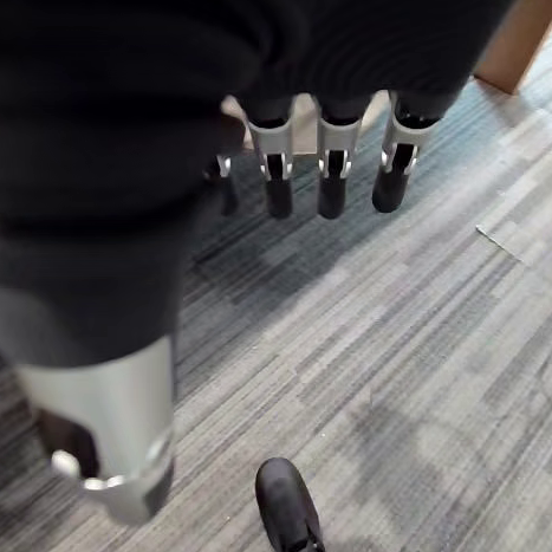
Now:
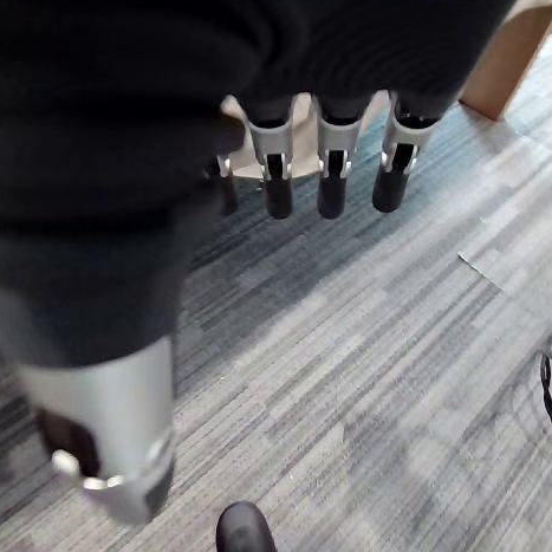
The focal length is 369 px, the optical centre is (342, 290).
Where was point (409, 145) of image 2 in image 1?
on the gripper
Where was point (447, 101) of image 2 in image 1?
on the gripper
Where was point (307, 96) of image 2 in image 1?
on the gripper
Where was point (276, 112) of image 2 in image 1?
on the gripper
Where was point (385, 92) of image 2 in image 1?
on the gripper
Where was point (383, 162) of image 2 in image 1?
on the gripper
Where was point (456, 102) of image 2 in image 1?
on the gripper
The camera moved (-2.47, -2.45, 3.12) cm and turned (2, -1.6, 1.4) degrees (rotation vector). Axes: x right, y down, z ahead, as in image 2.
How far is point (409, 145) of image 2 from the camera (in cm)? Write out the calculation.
Same point in image 1: it moves with the camera, so can't triangulate
Depth by eye ≈ 15.4 cm
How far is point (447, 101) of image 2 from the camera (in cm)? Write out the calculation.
Same point in image 1: it moves with the camera, so can't triangulate
Depth by eye ≈ 6.1 cm
